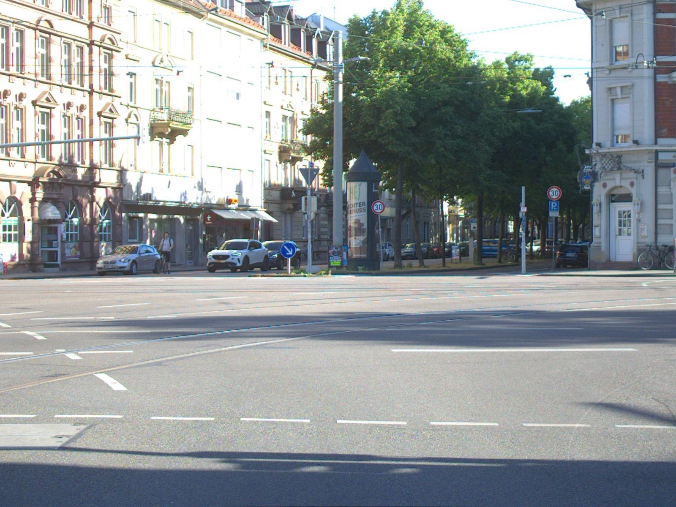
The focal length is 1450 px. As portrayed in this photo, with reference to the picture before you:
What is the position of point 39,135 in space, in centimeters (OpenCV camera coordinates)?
(-1385, -542, 6713)

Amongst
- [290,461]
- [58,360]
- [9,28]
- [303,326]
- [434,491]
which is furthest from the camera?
[9,28]

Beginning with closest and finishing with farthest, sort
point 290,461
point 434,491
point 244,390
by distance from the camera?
point 434,491 < point 290,461 < point 244,390

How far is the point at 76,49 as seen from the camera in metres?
70.9

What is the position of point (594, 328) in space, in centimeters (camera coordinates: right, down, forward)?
(365, 105, 2062)

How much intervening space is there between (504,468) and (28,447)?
10.1 ft

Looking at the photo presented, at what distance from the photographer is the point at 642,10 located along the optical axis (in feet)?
191

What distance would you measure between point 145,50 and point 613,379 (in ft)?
217

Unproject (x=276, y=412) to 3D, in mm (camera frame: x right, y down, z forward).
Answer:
(-479, 1235, 11287)

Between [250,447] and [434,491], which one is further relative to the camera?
[250,447]

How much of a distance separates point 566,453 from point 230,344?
8.26 metres

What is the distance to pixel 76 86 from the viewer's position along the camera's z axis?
232 ft

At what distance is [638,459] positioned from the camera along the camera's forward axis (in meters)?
9.46

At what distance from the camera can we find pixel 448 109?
69492 millimetres

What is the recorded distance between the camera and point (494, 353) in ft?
55.2

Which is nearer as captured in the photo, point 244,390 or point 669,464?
point 669,464

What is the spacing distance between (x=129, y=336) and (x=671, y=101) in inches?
1669

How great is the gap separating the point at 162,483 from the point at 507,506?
200 cm

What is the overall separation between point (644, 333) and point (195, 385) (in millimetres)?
8590

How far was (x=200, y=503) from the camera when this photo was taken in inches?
310

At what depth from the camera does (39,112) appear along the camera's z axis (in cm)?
6716

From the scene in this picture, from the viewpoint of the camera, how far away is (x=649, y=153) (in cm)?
5797

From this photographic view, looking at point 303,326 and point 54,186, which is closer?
point 303,326
